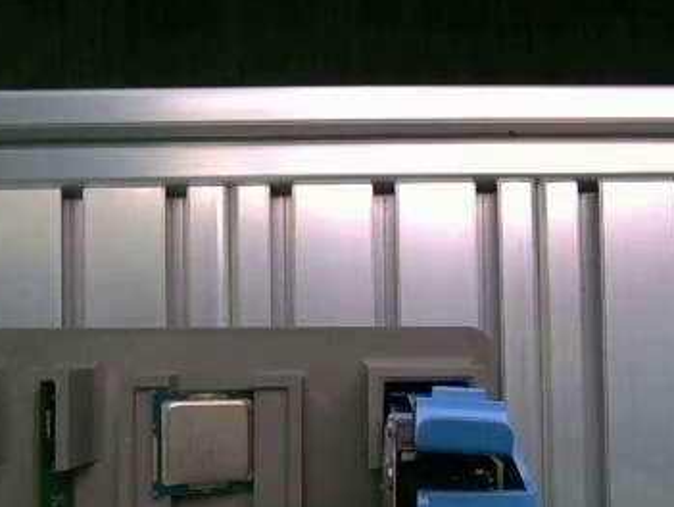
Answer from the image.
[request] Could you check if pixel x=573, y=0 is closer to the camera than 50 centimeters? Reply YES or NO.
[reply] NO
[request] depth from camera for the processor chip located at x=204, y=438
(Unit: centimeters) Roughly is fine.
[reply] roughly 27 centimeters
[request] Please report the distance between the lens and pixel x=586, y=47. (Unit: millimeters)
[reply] roughly 1092 millimeters
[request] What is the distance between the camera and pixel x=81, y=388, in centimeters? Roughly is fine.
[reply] roughly 27 centimeters
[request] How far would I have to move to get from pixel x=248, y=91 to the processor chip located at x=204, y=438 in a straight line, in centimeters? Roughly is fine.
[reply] roughly 13 centimeters
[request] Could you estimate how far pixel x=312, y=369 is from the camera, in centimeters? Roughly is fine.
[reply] roughly 28 centimeters
